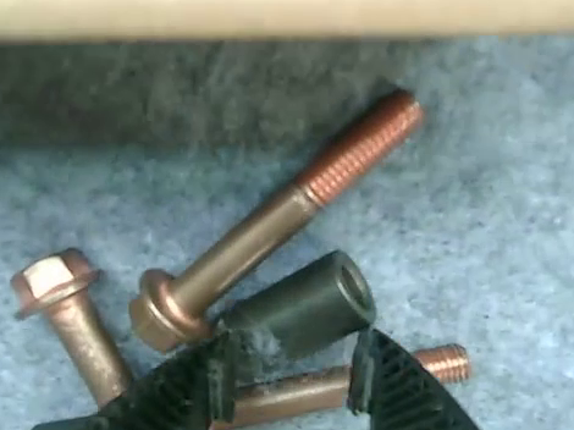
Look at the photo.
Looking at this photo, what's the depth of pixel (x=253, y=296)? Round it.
Depth: 12 cm.
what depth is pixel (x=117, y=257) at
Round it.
Approximately 12 cm.
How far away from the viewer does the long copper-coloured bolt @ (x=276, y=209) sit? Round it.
It's about 11 cm away.
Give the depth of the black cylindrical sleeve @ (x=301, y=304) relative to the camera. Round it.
Somewhere near 11 cm.
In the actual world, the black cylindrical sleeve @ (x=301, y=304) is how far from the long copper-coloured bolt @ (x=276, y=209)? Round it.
The distance is about 2 cm.
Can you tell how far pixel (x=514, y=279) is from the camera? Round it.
Approximately 13 cm.
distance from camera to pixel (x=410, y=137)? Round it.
Estimated at 11 cm.
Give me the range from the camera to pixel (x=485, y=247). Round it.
Roughly 12 cm from the viewpoint.
